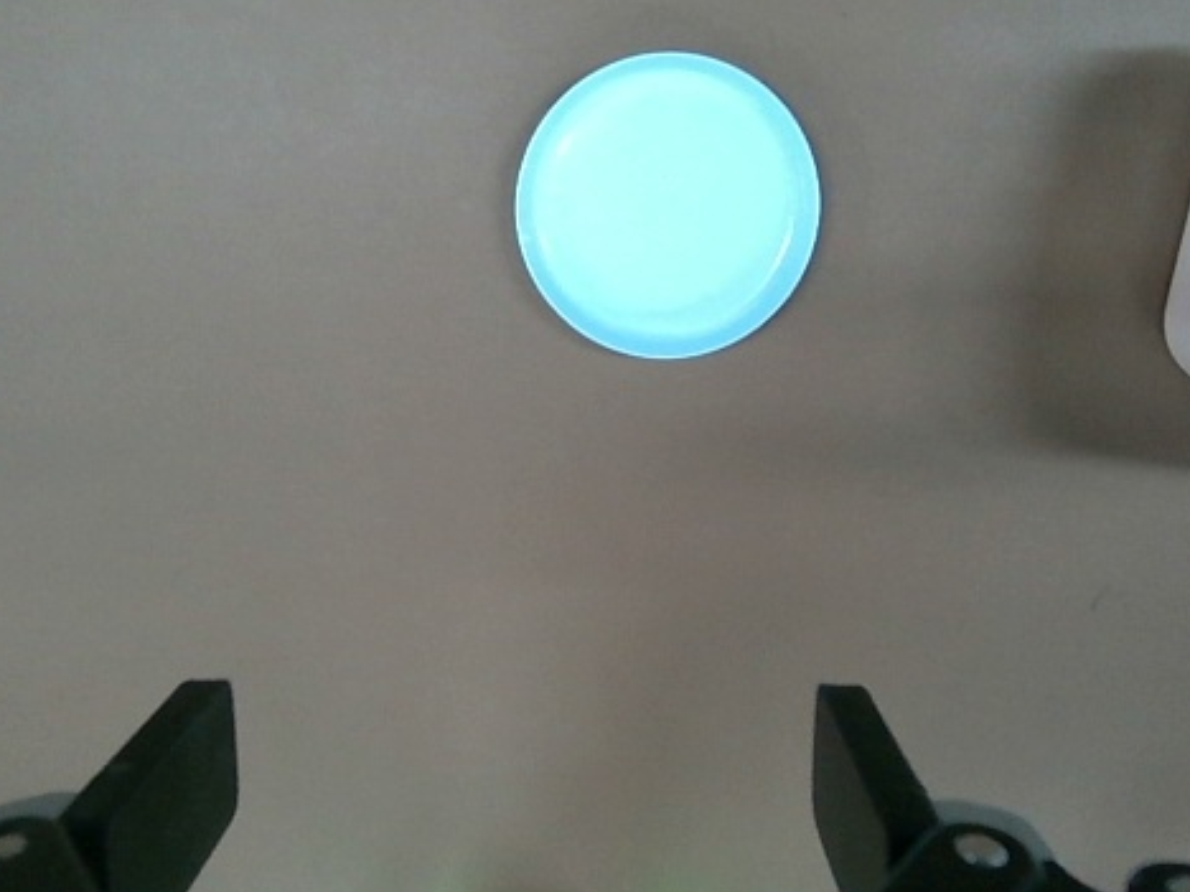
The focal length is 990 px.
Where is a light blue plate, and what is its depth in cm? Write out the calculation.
Location: (670, 181)
Opposite edges: (517, 205), (820, 205)
Apparent size = 820 - 517 = 303 px
Physical size ≈ 18.6 cm
Depth = focal length * physical size / apparent size = 990 * 18.6 / 303 = 60.8 cm
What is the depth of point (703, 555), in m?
0.67
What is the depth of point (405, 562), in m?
0.68
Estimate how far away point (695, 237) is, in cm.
61.9
